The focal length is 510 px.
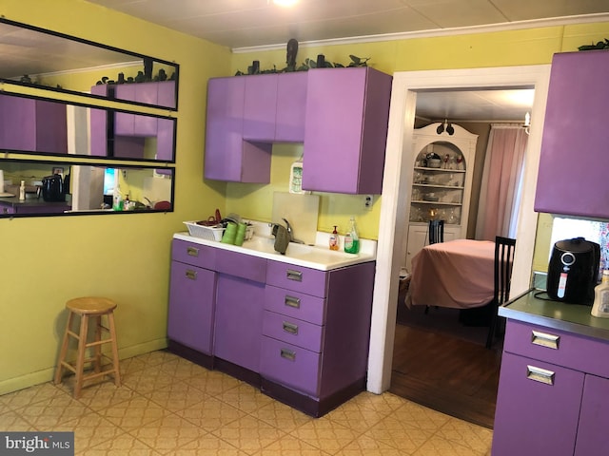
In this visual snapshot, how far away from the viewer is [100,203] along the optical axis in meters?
3.31

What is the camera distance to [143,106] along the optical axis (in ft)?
11.4

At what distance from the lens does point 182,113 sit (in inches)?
147

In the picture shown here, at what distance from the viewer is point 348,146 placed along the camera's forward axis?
3.04m

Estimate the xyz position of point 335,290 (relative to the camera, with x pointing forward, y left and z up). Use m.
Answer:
(3.00, -0.18, -0.37)

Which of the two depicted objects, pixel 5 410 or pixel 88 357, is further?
pixel 88 357

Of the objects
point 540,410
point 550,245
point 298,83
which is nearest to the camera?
point 540,410

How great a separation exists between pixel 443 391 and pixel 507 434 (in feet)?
3.91

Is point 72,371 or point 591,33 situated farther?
point 72,371

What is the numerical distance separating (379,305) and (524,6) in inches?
75.0

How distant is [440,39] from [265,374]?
2.32 meters

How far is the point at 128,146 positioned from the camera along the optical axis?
343 centimetres

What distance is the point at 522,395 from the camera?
226 centimetres

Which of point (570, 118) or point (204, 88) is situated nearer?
point (570, 118)

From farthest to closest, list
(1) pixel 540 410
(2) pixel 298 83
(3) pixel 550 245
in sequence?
(2) pixel 298 83, (3) pixel 550 245, (1) pixel 540 410

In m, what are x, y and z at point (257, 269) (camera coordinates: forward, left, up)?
(3.22, 0.30, -0.26)

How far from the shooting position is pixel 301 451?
264 centimetres

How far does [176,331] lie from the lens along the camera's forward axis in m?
3.73

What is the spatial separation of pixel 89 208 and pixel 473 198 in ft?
18.2

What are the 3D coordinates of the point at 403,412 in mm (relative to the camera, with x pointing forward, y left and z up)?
(3148, -616, -1146)

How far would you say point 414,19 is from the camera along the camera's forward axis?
113 inches

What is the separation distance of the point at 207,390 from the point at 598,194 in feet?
8.12

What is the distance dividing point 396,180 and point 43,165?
2.13 metres
